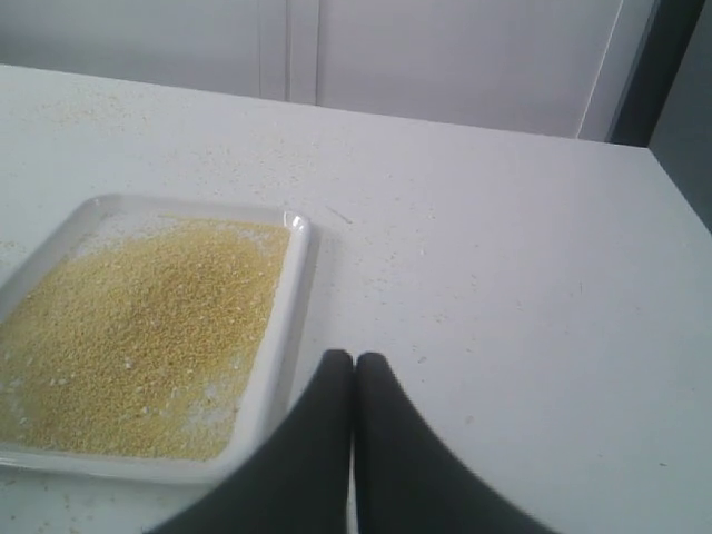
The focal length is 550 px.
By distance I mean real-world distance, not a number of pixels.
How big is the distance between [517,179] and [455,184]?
7.1 centimetres

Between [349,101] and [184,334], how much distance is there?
26.81 inches

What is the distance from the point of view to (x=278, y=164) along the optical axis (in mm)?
576

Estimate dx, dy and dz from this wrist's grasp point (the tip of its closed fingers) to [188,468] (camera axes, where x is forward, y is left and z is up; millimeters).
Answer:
(161, 84, -83)

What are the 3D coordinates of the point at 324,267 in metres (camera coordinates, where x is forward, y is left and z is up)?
(0.431, 0.024, -0.019)

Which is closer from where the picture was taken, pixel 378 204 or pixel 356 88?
pixel 378 204

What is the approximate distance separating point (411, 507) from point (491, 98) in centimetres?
93.6

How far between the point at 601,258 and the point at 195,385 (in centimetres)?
34.4

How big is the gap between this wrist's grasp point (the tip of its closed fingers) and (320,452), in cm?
4.3

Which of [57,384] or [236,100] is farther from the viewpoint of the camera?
[236,100]

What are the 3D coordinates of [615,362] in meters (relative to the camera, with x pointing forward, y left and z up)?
(0.366, -0.173, -0.079)

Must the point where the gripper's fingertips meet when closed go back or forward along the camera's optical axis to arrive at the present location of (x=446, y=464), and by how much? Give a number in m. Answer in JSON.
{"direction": "back", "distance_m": 0.045}

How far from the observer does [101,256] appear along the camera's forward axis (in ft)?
1.365

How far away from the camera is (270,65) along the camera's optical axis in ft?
3.070

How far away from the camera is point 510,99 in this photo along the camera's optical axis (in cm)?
92.8

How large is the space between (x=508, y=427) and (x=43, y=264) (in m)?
0.337

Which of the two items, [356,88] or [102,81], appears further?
[356,88]

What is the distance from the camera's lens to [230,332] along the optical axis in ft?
1.178

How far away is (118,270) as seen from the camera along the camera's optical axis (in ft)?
1.317

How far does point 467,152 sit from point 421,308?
0.956 ft

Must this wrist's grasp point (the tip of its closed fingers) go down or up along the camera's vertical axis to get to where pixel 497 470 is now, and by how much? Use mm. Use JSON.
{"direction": "down", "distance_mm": 89}

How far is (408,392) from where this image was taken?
1.094 feet

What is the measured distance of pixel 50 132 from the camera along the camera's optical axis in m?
0.600

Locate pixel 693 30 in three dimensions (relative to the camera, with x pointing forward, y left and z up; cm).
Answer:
(86.1, -52.9, 33.2)

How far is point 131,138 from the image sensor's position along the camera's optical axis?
1.980 feet

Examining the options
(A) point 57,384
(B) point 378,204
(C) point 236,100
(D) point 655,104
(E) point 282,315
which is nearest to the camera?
(A) point 57,384

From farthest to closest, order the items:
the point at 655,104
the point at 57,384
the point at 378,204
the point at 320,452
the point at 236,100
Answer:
the point at 655,104 → the point at 236,100 → the point at 378,204 → the point at 57,384 → the point at 320,452
